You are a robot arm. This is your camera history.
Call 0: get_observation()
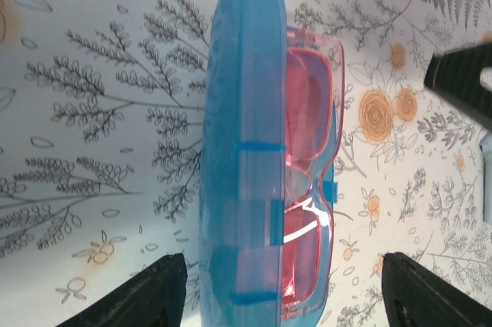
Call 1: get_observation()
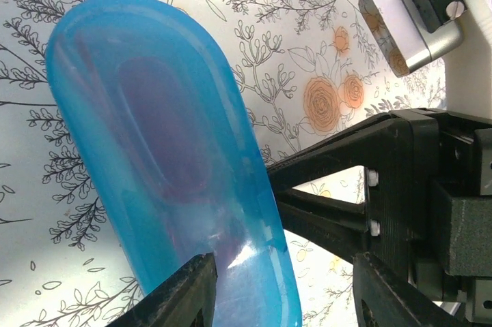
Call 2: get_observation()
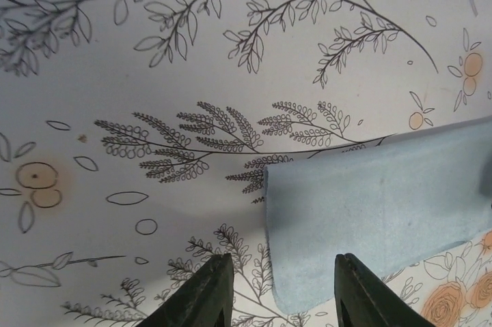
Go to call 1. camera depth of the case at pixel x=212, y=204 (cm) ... 12.1
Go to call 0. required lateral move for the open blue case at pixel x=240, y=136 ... left
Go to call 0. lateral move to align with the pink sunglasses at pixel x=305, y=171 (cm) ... right by 1.0
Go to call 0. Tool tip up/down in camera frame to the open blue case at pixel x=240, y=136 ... up
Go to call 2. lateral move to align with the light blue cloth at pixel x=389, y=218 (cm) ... right by 5.0
